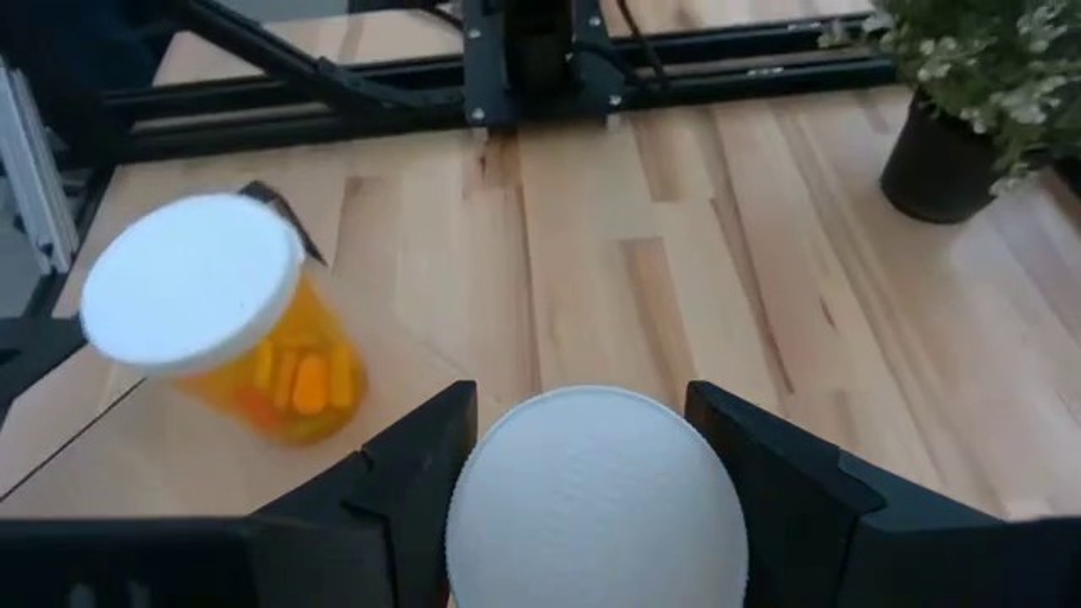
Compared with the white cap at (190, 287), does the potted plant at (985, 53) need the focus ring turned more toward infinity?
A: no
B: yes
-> B
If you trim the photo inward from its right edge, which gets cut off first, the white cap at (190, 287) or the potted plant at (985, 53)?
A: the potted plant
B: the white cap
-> A
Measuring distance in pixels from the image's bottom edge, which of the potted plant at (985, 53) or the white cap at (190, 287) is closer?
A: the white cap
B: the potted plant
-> A
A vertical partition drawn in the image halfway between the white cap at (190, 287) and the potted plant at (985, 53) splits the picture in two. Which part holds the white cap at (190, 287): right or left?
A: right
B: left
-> B
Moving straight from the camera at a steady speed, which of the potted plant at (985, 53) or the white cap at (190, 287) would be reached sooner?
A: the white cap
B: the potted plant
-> A
